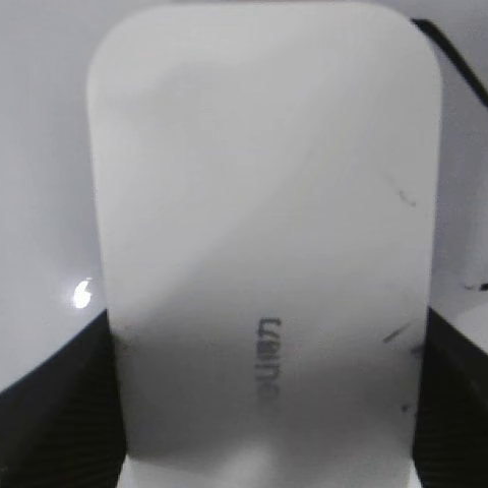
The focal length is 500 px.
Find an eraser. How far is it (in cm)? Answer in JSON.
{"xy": [264, 245], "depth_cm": 9.2}
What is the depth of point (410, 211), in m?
0.091
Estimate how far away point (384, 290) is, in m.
0.094
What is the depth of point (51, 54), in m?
0.123
